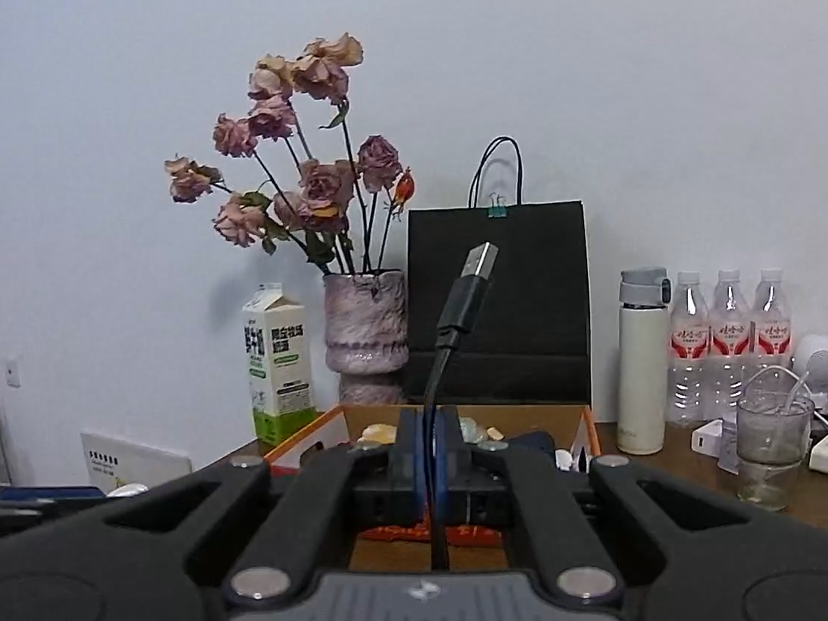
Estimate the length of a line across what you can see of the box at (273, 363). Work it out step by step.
True size ≈ 9.2 cm
Endpoints: (247, 367), (309, 359)
Size in the image = √((309 − 247)² + (367 − 359)²) = 63 px
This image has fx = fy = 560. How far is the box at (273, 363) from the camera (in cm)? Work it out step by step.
Depth = focal length × true size / size in the image = 560 × 9.2 / 63 = 81.8 cm
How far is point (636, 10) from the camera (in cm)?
74.0
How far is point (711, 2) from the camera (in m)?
0.697
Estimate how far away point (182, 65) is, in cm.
103.1
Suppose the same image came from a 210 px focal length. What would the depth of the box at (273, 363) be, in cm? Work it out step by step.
Depth = focal length × true size / size in the image = 210 × 9.2 / 63 = 30.7 cm
